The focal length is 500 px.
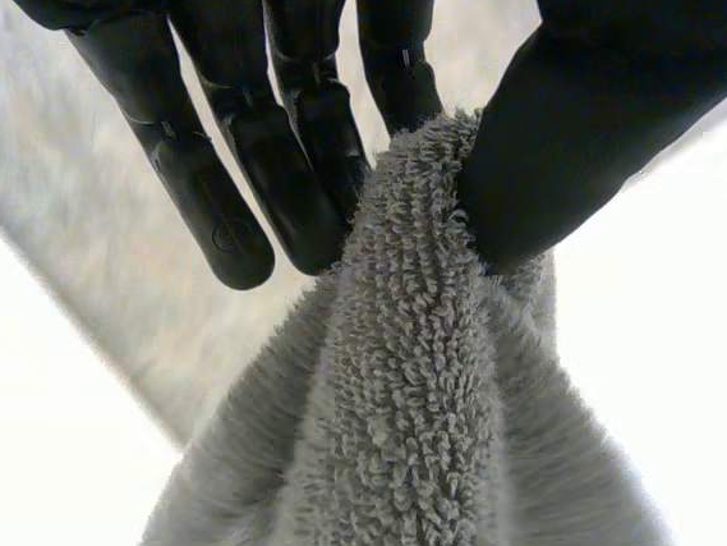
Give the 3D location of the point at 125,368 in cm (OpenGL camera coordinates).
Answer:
(-24.5, -9.9, -52.1)

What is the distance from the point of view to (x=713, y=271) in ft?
1.253

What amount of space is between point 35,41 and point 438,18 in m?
0.385

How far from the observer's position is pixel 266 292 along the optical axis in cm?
52.9

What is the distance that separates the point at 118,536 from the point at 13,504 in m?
0.086

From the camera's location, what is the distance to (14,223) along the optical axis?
0.487 meters

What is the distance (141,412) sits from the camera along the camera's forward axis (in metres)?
0.508

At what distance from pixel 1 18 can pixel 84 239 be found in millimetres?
208

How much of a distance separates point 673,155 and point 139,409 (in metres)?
0.649

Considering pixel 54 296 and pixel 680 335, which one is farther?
pixel 54 296

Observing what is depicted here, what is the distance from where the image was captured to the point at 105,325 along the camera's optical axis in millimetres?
513

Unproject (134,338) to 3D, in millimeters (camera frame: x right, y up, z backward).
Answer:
(-235, -67, -519)

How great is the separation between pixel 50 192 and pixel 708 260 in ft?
1.923

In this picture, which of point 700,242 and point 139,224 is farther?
point 139,224

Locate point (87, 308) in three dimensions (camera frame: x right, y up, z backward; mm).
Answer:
(-277, -36, -508)

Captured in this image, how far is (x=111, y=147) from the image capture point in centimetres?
49.0

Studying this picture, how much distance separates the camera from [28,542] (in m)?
0.302

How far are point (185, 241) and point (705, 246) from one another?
1.535ft

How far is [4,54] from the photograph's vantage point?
0.467 metres

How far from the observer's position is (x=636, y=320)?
39.6cm

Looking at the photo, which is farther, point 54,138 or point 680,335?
point 54,138
